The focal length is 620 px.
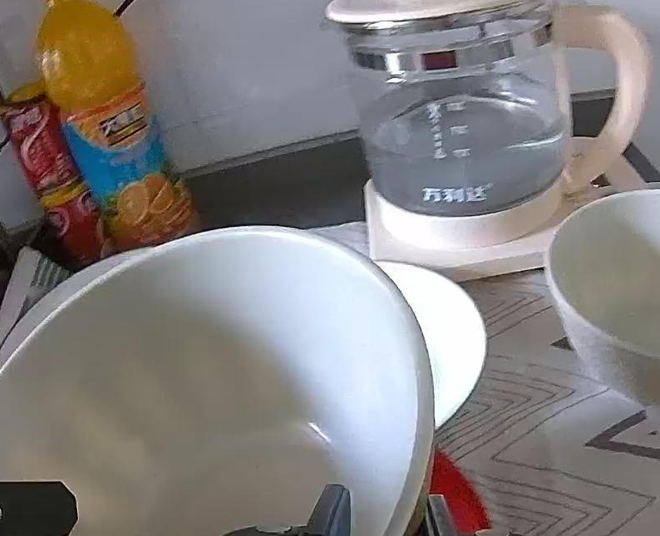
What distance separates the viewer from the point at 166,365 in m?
0.198

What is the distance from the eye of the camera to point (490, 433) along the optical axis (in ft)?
1.085

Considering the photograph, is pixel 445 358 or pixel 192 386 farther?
pixel 445 358

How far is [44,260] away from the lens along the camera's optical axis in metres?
0.538

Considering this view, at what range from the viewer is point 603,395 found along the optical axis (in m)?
0.332

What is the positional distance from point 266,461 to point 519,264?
284 millimetres

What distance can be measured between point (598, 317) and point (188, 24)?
42.5 cm

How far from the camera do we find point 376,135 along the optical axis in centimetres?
41.7

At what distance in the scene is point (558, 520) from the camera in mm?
277

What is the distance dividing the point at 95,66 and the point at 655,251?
0.440m

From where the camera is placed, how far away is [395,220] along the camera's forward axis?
1.491ft

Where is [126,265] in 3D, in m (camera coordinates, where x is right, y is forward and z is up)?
(-0.065, 0.191, 0.002)

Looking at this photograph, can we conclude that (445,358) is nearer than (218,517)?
No

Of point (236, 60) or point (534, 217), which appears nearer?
point (534, 217)

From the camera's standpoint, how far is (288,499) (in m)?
0.177

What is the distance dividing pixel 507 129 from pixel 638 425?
20.0cm

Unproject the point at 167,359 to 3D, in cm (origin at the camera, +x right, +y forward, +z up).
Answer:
(-5.4, 19.7, -2.9)

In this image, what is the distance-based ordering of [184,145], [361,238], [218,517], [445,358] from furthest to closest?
[184,145]
[361,238]
[445,358]
[218,517]

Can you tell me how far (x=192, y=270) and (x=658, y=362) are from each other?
0.205 meters

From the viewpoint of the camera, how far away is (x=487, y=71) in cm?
36.0

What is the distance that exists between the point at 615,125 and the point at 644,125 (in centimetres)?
21.8

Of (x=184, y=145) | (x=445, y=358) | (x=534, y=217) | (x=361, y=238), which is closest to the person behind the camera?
(x=445, y=358)

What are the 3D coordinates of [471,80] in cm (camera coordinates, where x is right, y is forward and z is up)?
(8.4, 36.2, 11.7)
